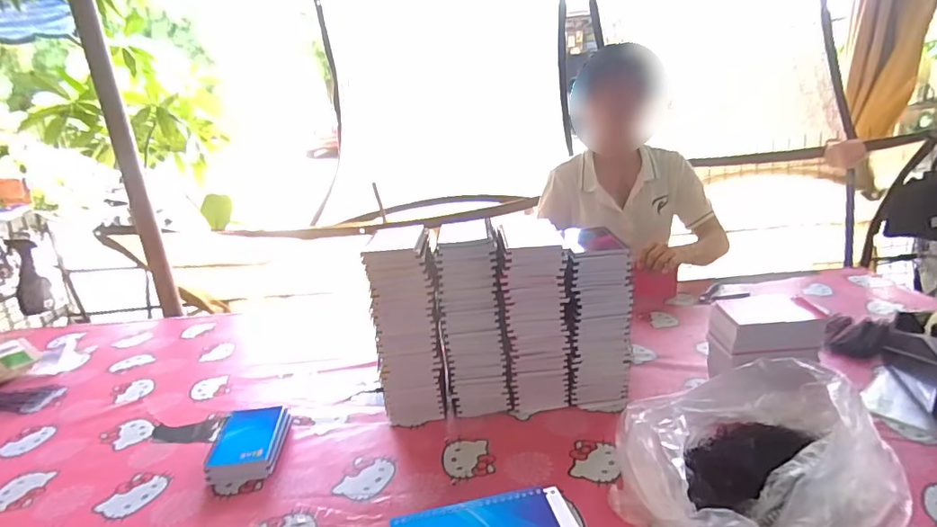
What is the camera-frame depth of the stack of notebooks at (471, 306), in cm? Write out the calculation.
Edges: (467, 222), (482, 416)
True size parallel to the image plane ≈ 32.0 cm
Size in the image = √((482 − 467)² + (416 − 222)²) = 195 px
Focal length ≈ 510 px
Distance from the camera = focal length × true size / size in the image = 510 × 32.0 / 195 = 83.7 cm
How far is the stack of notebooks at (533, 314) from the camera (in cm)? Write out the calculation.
Edges: (528, 216), (547, 410)
True size parallel to the image plane ≈ 31.5 cm
Size in the image = √((547 − 528)² + (410 − 216)²) = 195 px
Distance from the camera = focal length × true size / size in the image = 510 × 31.5 / 195 = 82.4 cm
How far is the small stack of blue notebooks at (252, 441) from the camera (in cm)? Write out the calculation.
Edges: (210, 484), (287, 408)
True size parallel to the image plane ≈ 16.2 cm
Size in the image = √((287 − 210)² + (484 − 408)²) = 108 px
Distance from the camera = focal length × true size / size in the image = 510 × 16.2 / 108 = 76.5 cm
